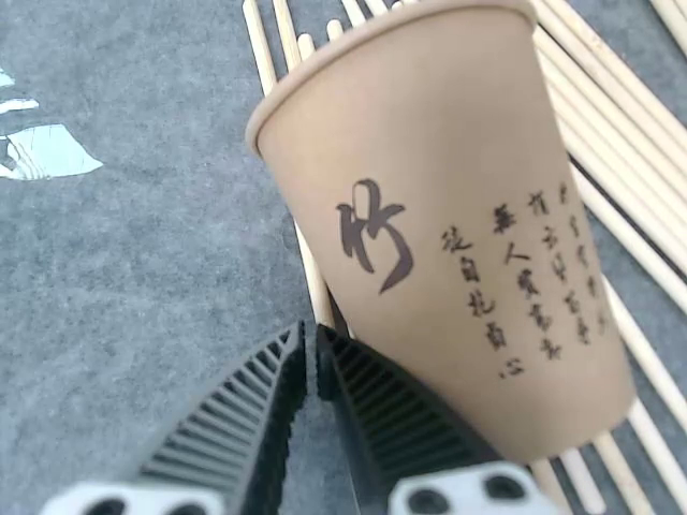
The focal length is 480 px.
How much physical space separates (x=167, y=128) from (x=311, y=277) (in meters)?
0.07

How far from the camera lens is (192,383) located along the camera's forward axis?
0.15 m

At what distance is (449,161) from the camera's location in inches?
3.57

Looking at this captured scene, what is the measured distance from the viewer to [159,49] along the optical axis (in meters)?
0.18

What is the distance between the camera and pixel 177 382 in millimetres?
148

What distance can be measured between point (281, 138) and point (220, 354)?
7.6 cm

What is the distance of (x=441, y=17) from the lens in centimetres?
8.9

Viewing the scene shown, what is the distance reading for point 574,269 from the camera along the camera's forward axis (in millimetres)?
96

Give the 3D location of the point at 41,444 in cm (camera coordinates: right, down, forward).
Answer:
(-8.9, 5.5, 14.3)

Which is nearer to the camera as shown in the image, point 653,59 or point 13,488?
point 13,488

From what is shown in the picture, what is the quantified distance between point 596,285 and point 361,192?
0.170 ft

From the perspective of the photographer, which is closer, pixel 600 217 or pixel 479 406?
pixel 479 406

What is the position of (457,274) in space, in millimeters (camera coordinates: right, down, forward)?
(22, 3, 91)

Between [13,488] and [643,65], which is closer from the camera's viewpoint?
[13,488]

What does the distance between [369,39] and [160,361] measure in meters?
0.11

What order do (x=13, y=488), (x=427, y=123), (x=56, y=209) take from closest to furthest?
(x=427, y=123) → (x=13, y=488) → (x=56, y=209)

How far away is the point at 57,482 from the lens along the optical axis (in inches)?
5.53

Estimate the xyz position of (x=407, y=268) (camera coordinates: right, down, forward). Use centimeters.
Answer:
(1.3, 0.2, 9.4)

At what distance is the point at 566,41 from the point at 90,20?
173mm

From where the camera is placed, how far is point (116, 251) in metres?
0.16

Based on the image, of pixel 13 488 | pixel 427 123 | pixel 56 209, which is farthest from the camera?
pixel 56 209

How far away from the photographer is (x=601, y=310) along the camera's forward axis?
3.91 inches
